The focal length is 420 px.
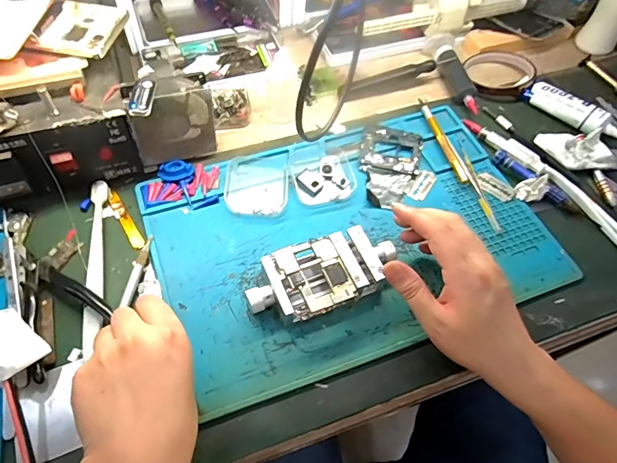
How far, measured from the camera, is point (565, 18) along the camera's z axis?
0.622m

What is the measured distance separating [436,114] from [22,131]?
16.87 inches

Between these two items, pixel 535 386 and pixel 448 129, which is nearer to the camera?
pixel 535 386

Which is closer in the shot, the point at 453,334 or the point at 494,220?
the point at 453,334

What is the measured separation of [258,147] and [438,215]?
0.740 feet

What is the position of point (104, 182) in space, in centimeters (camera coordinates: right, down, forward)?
(-20.6, -4.8, 41.2)

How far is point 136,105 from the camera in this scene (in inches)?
14.18

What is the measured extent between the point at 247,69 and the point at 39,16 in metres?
0.234

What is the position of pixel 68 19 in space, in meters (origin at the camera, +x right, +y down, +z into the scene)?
(-0.227, -0.198, 0.392)

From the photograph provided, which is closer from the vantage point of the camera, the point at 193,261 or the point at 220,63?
the point at 193,261

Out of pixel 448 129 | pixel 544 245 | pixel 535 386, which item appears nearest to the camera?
pixel 535 386

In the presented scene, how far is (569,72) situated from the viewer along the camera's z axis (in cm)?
58.9

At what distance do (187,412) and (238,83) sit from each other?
1.280 ft

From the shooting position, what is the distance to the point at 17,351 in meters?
0.292

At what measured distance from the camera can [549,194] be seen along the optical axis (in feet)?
1.476

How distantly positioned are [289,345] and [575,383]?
22.7 centimetres

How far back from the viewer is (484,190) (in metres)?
0.458

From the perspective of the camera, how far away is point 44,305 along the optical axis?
34.4cm

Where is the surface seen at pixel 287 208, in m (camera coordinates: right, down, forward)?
(-0.023, -0.022, 0.425)

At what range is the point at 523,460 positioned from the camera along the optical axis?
0.515m

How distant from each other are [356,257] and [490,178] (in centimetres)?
19.7

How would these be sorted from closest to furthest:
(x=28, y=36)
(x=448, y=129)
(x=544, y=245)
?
(x=28, y=36) → (x=544, y=245) → (x=448, y=129)

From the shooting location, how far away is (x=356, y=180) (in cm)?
44.4
